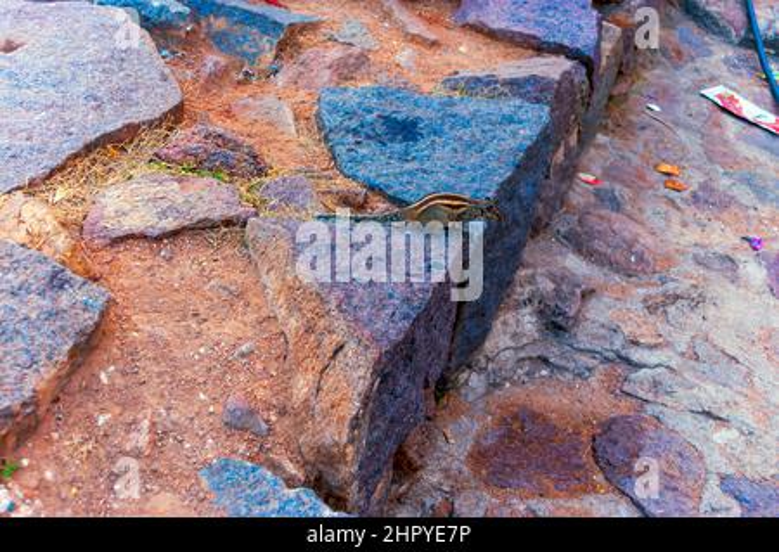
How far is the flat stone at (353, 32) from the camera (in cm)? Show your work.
Edges: (331, 32), (377, 45)
Physical span ≈ 22.4 cm
Span in the image = sqrt((377 - 331)^2 + (45 - 32)^2) = 48 px
Focal length ≈ 820 px
Depth = focal length * physical span / span in the image = 820 * 22.4 / 48 = 382.7 cm
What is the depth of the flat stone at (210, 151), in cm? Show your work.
Edges: (158, 150), (266, 170)
Physical span ≈ 38.5 cm
Span in the image = sqrt((266 - 158)^2 + (170 - 150)^2) = 110 px
Depth = focal length * physical span / span in the image = 820 * 38.5 / 110 = 287.0 cm
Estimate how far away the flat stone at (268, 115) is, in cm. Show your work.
Edges: (231, 104), (296, 124)
Physical span ≈ 26.7 cm
Span in the image = sqrt((296 - 231)^2 + (124 - 104)^2) = 68 px
Depth = focal length * physical span / span in the image = 820 * 26.7 / 68 = 322.0 cm
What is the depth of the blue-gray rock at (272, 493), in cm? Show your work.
Edges: (200, 472), (345, 514)
Physical span ≈ 35.5 cm
Span in the image = sqrt((345 - 200)^2 + (514 - 472)^2) = 151 px
Depth = focal length * physical span / span in the image = 820 * 35.5 / 151 = 192.8 cm
